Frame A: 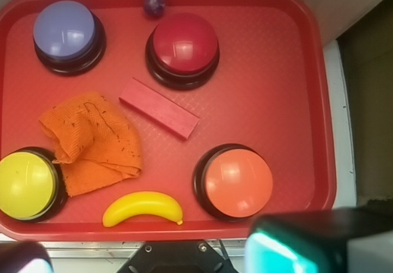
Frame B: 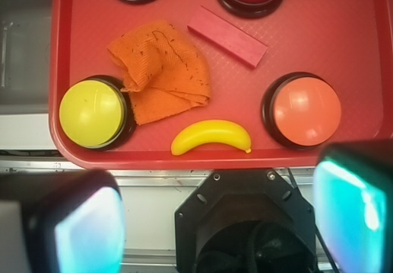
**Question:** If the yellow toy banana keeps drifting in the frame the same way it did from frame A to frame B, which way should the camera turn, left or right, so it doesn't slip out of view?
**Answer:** right

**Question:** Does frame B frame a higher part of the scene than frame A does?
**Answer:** no

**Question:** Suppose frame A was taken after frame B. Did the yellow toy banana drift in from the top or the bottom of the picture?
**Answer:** the top

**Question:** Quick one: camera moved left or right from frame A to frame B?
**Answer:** left

